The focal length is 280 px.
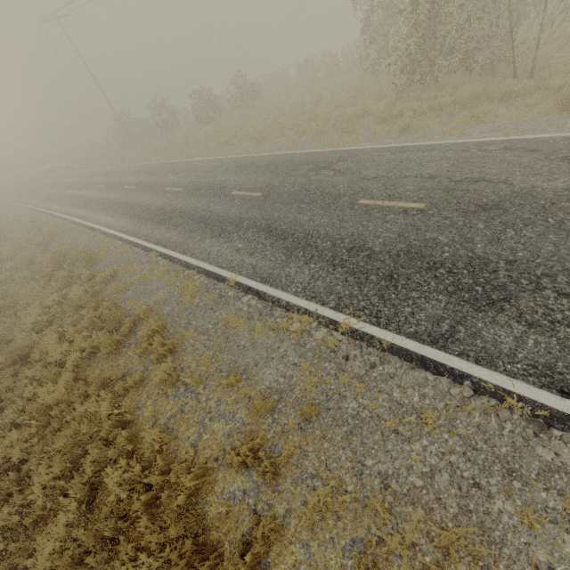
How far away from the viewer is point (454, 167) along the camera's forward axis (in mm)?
7586

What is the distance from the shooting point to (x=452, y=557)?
2922 mm

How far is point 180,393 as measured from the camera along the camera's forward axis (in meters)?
5.78

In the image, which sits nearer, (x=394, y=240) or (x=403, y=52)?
(x=394, y=240)

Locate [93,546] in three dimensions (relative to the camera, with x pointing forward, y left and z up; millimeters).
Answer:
(4266, 2873, -3912)

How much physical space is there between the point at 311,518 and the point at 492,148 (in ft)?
31.0

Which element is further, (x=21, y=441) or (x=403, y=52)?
(x=403, y=52)

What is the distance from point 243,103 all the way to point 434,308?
27.5m

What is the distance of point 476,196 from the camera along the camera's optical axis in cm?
645

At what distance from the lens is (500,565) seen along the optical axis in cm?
288

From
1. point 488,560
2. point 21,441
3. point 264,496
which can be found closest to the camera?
point 488,560

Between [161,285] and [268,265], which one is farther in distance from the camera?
[161,285]

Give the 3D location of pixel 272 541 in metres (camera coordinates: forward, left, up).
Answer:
(3.64, 0.15, -3.28)

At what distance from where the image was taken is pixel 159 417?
5.59 metres

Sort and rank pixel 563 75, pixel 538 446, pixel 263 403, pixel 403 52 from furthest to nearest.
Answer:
pixel 403 52 > pixel 563 75 > pixel 263 403 > pixel 538 446

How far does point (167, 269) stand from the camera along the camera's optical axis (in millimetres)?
9328

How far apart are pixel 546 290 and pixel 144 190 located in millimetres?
18348

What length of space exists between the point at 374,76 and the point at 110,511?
72.9 ft

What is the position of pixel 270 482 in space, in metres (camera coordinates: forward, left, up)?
(4.10, 0.21, -2.84)

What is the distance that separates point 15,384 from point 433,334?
1023 cm

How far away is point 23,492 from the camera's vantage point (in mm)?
5598

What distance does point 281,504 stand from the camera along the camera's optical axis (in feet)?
12.7
